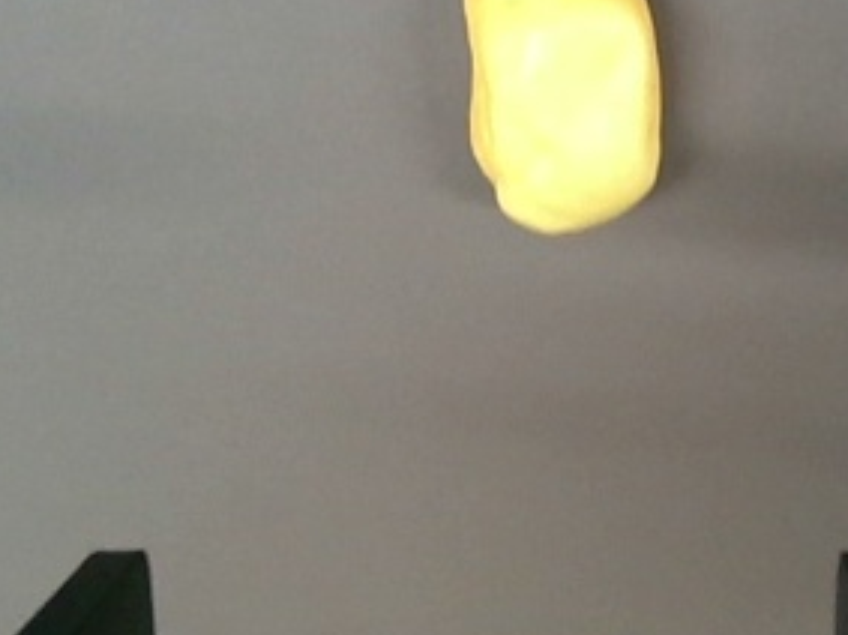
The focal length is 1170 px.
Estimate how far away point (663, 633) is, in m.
0.431
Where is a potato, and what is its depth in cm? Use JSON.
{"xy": [561, 79], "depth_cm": 32.1}
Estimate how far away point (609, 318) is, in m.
0.393
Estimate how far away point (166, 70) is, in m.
0.379
